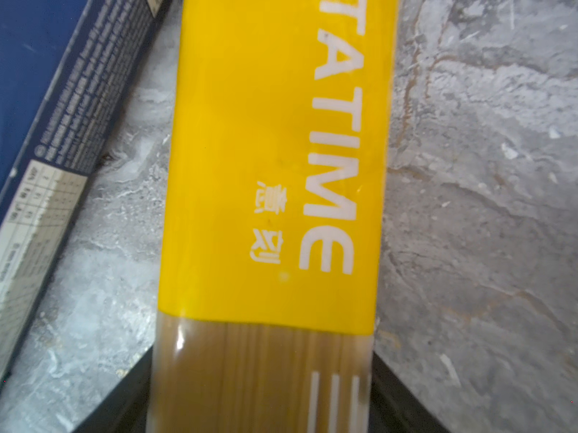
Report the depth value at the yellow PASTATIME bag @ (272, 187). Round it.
Measured from the camera, the yellow PASTATIME bag @ (272, 187) is 7 centimeters away.
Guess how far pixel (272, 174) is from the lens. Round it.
The z-distance from the camera to pixel (272, 174) is 7 centimeters.
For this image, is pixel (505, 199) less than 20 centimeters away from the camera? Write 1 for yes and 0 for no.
1
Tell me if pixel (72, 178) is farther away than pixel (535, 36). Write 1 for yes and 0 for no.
0
